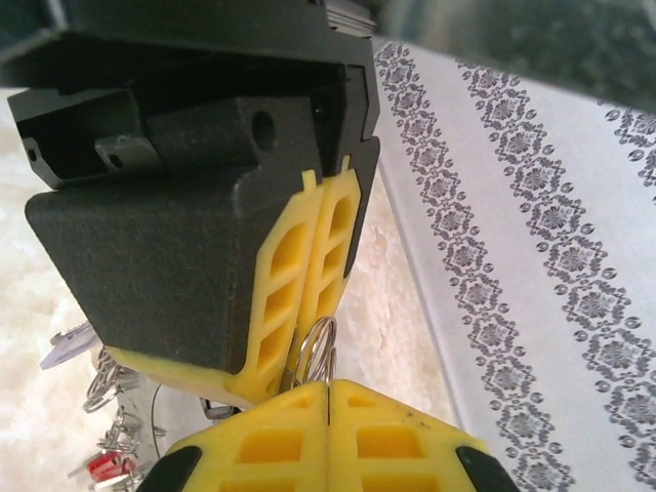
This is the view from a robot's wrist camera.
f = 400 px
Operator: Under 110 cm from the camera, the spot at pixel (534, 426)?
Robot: Yes
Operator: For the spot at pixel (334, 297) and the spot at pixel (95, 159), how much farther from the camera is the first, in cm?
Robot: Approximately 3.3 cm
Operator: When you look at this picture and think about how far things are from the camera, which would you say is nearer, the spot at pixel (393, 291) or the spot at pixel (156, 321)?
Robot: The spot at pixel (156, 321)
